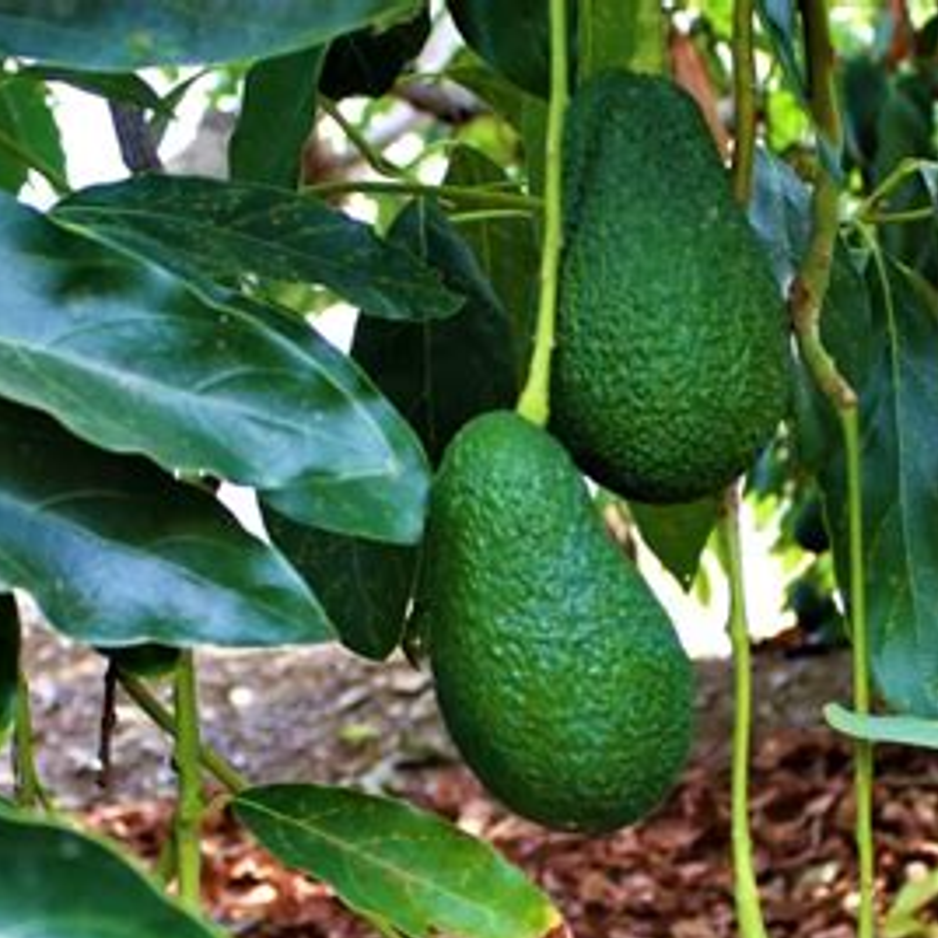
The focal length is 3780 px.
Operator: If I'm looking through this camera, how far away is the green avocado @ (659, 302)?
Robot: Somewhere near 0.978m.
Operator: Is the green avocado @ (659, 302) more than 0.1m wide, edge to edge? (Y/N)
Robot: N
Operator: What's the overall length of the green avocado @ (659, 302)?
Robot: I'd say 0.111m.
